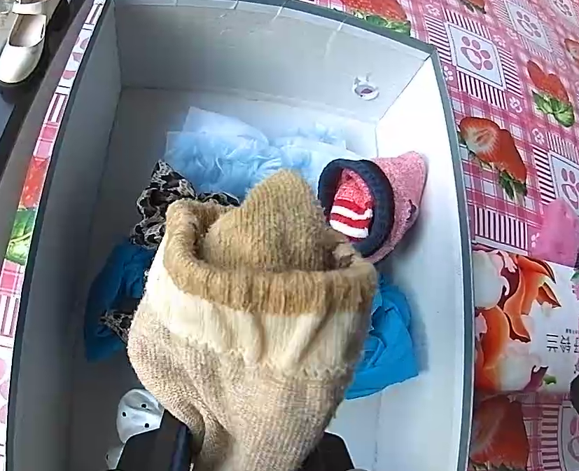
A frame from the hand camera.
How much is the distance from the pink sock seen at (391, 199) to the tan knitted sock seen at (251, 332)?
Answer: 167 millimetres
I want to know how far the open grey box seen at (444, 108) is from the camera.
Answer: 238 millimetres
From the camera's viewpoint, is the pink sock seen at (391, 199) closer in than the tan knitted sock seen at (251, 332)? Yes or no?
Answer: no
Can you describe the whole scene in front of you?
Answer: I'm looking down into an open grey box that holds a tan knitted item, a rolled pink item with a dark cuff, some blue material and a bit of animal-print fabric. The box rests on a colourful covering printed with strawberries, flowers and paw prints. Part of a light-coloured shoe shows at the upper left.
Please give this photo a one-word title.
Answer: Socks
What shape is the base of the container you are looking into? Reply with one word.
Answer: Rectangular
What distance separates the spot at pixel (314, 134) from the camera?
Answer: 287 millimetres
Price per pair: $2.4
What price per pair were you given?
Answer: $2.4 per pair
